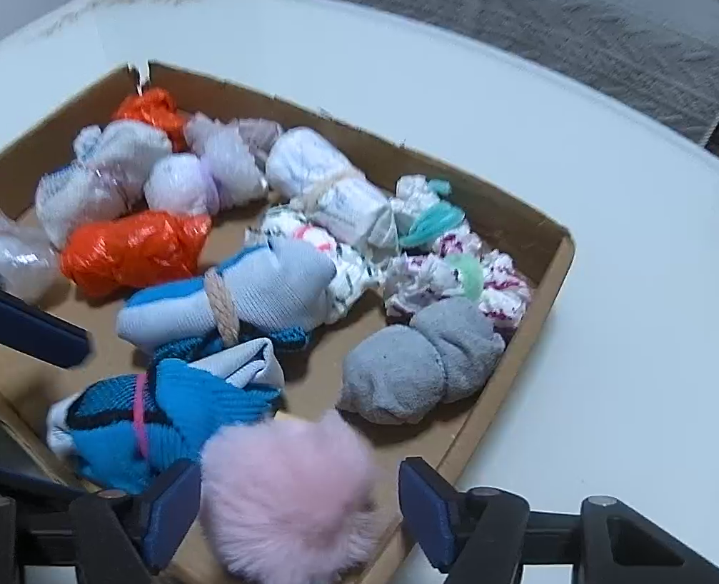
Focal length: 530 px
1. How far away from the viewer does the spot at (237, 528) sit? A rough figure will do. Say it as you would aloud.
Sixteen centimetres
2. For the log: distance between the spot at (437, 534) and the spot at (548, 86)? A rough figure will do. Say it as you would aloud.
Forty centimetres
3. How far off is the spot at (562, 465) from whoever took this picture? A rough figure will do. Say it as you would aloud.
Twenty-two centimetres
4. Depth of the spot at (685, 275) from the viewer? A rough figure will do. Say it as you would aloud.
Twenty-nine centimetres
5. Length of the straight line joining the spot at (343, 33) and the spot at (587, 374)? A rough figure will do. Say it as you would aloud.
Thirty-six centimetres
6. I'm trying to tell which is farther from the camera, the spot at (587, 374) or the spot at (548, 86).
The spot at (548, 86)
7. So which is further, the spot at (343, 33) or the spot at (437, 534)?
The spot at (343, 33)
